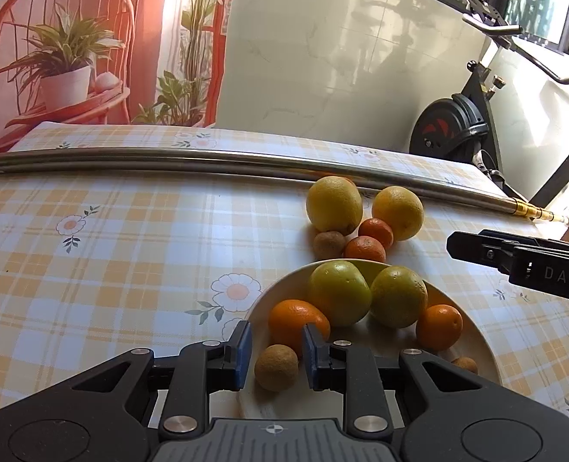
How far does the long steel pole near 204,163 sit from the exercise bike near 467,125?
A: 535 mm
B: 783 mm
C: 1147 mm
C
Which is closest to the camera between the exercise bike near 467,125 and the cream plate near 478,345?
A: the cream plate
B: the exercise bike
A
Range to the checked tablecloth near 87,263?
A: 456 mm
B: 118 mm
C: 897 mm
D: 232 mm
D
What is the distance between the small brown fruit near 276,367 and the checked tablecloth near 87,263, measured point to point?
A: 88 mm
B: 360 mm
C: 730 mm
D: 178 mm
D
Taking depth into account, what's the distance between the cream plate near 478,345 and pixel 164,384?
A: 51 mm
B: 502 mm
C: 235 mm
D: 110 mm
C
